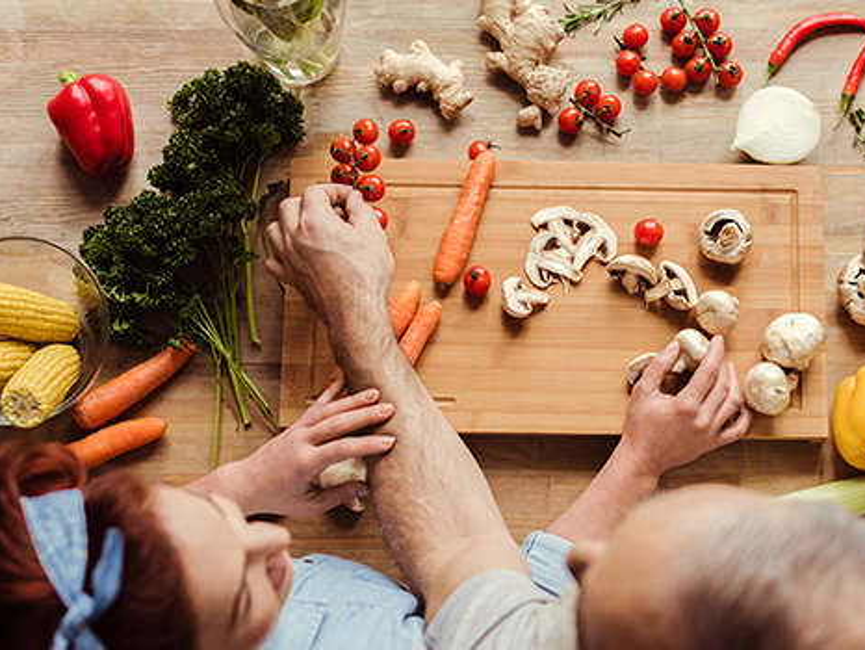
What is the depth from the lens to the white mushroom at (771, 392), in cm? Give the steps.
Edge pixels: (777, 364), (757, 412)
True size parallel to the image plane ≈ 4.9 cm
Apparent size = √((777 - 757)² + (412 - 364)²) = 52 px
Focal length ≈ 1250 px
Distance from the camera = focal length × true size / apparent size = 1250 × 4.9 / 52 = 117.8 cm
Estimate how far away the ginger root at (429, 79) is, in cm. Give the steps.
Edge pixels: (381, 53), (473, 99)
True size parallel to the image plane ≈ 10.2 cm
Apparent size = √((473 - 381)² + (99 - 53)²) = 103 px
Distance from the camera = focal length × true size / apparent size = 1250 × 10.2 / 103 = 123.8 cm
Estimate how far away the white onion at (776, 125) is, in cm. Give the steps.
Edge pixels: (735, 127), (821, 127)
True size parallel to the image plane ≈ 8.5 cm
Apparent size = 821 - 735 = 86 px
Distance from the camera = focal length × true size / apparent size = 1250 × 8.5 / 86 = 123.5 cm
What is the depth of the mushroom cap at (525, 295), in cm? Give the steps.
Edge pixels: (501, 297), (549, 297)
True size parallel to the image plane ≈ 4.6 cm
Apparent size = 549 - 501 = 48 px
Distance from the camera = focal length × true size / apparent size = 1250 × 4.6 / 48 = 119.8 cm
